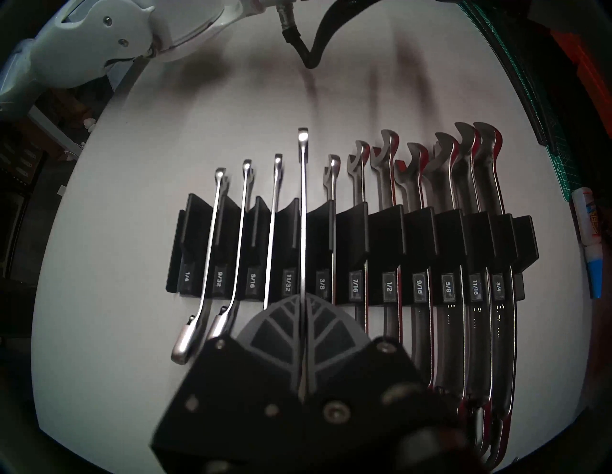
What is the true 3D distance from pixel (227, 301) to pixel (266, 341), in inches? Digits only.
2.8
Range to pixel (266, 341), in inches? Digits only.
3.2
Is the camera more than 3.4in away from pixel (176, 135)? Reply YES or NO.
YES.
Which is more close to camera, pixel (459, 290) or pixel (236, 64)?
pixel (459, 290)
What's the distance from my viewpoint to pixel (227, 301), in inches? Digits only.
5.6
